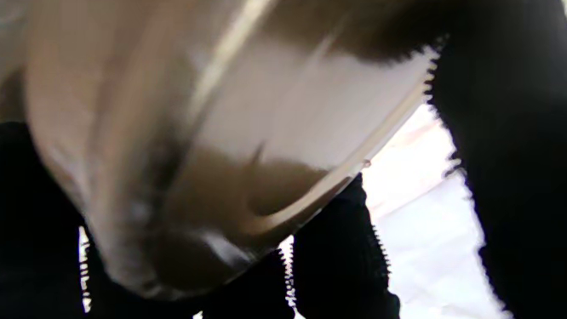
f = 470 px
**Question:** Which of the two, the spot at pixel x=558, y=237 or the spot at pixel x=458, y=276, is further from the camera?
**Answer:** Of the spot at pixel x=558, y=237 and the spot at pixel x=458, y=276, the more remote from the camera is the spot at pixel x=458, y=276.

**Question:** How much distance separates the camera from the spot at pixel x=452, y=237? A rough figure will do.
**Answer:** The camera is separated from the spot at pixel x=452, y=237 by 47 cm.

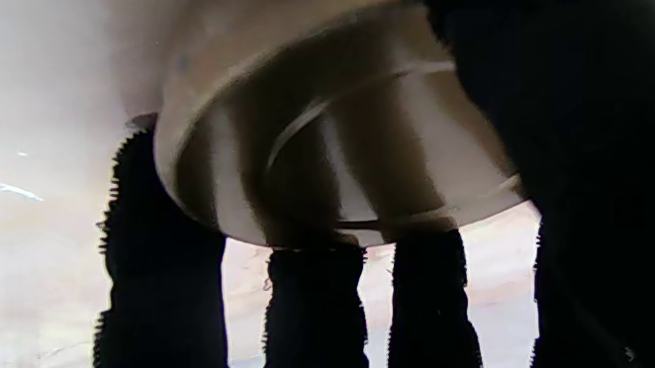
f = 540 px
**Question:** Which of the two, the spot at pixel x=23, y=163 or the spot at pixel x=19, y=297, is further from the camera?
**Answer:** Of the spot at pixel x=23, y=163 and the spot at pixel x=19, y=297, the more remote from the camera is the spot at pixel x=19, y=297.

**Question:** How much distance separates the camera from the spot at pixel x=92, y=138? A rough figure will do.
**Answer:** The camera is separated from the spot at pixel x=92, y=138 by 12 cm.

